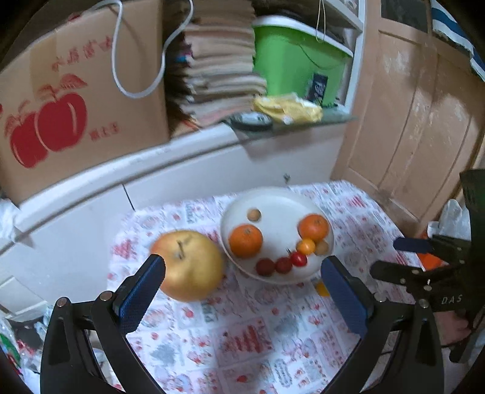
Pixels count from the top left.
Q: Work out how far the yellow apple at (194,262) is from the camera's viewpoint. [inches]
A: approximately 7 inches
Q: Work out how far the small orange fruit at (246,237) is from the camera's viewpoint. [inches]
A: approximately 10 inches
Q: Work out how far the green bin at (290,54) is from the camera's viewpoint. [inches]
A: approximately 14 inches
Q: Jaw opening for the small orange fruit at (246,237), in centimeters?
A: approximately 5 centimeters
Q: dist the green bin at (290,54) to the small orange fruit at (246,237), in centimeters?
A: approximately 46 centimeters
